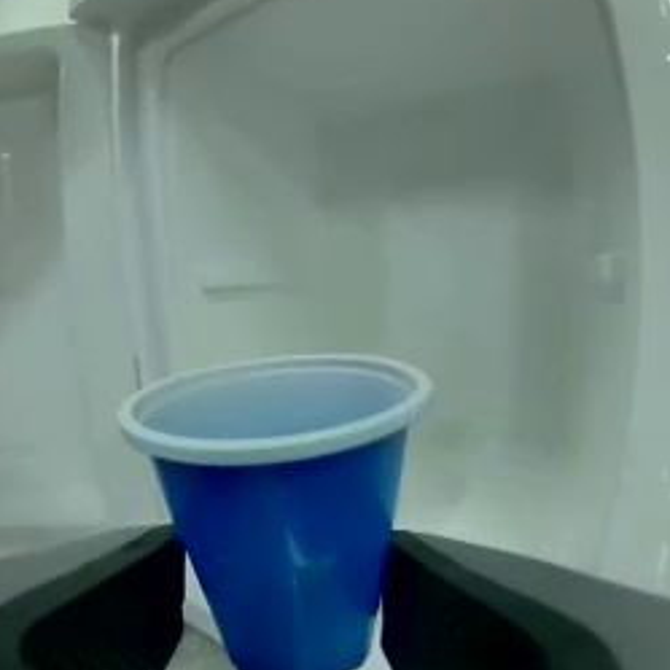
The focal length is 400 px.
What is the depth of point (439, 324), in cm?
29.9
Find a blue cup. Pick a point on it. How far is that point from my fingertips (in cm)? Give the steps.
Where the fingertips would meet: at (260, 532), depth ≈ 10.7 cm
Blue cup: at (278, 458), depth ≈ 6.4 cm
Forward = object depth − fingertip depth = 6.4 − 10.7 = -4.3 cm
Right of the fingertips ≈ 0.6 cm
Down from the fingertips ≈ -3.4 cm
Straight-line distance = √(forward² + right² + down²) = √((-4.3)² + 0.6² + (-3.4)²) = 5.5 cm
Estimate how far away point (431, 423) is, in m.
0.314
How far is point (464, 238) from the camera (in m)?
0.279
